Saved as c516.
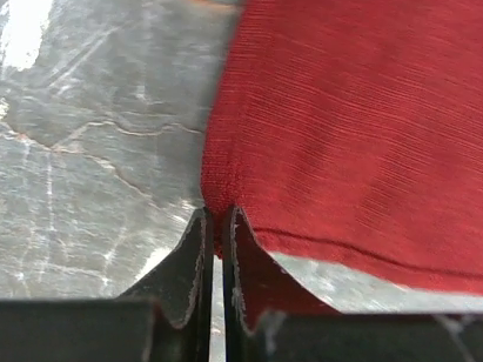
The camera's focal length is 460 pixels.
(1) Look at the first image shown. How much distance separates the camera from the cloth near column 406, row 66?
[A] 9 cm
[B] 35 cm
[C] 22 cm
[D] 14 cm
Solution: D
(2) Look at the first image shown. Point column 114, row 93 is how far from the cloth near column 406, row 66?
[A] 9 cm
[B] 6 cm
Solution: A
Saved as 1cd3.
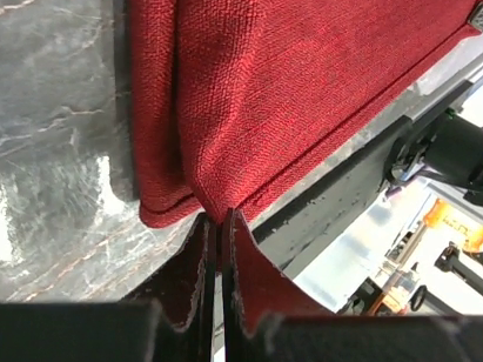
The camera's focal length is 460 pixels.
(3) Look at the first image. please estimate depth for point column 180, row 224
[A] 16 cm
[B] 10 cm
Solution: A
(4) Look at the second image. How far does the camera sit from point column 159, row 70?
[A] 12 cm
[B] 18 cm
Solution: A
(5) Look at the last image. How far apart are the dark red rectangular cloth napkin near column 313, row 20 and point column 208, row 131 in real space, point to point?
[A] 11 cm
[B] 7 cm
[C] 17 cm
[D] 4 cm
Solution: B
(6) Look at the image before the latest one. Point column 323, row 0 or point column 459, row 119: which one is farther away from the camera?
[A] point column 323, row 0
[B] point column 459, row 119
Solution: B
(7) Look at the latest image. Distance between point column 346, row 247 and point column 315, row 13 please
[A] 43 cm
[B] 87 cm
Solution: A
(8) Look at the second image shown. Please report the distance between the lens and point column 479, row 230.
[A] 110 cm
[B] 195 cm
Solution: A
